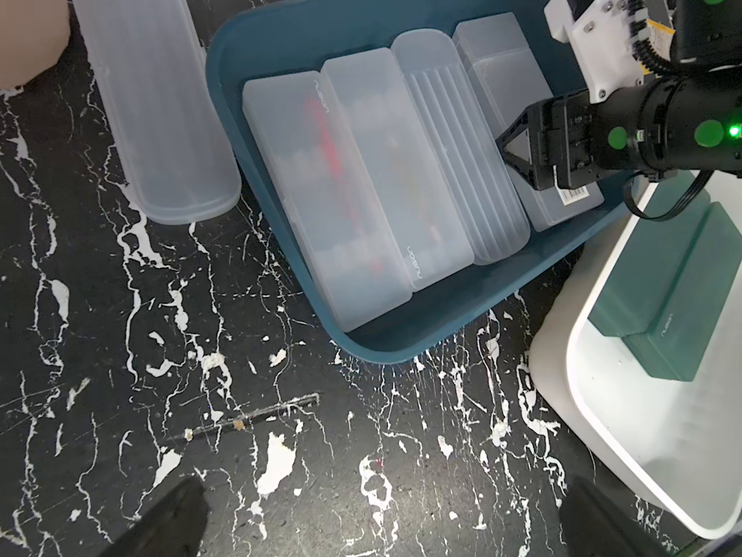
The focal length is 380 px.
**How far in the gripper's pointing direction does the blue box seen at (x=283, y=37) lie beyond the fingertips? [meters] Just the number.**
0.266

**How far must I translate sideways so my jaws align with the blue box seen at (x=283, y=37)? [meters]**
left 0.076

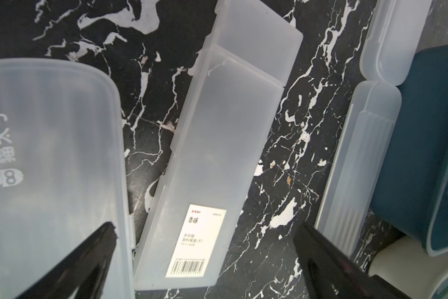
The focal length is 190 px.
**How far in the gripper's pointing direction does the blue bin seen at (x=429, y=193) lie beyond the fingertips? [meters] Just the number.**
0.089

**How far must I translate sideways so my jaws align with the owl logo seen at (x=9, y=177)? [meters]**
left 0.106

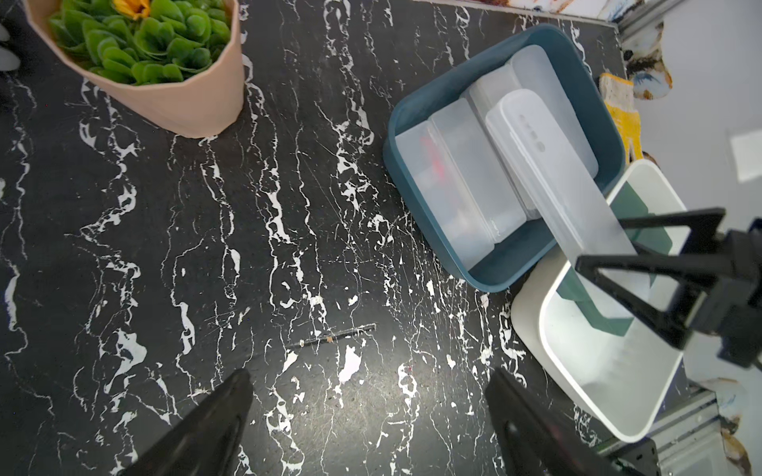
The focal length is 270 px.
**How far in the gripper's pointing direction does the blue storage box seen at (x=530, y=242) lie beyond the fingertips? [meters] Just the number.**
0.253

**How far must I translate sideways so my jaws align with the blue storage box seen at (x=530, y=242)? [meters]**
right 0.214

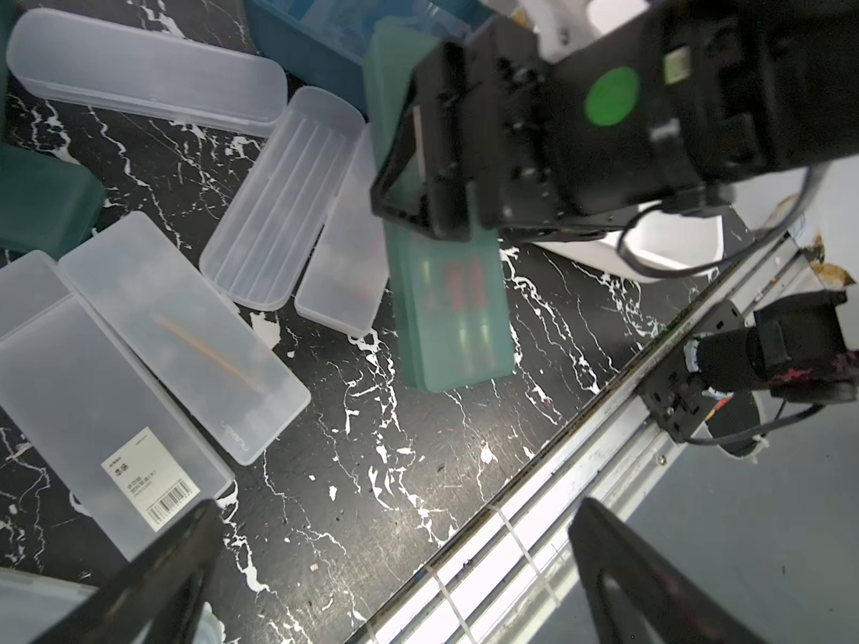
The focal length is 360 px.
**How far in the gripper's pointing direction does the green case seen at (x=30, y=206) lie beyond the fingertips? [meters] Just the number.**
0.204

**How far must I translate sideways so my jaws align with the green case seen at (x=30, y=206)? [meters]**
left 0.268

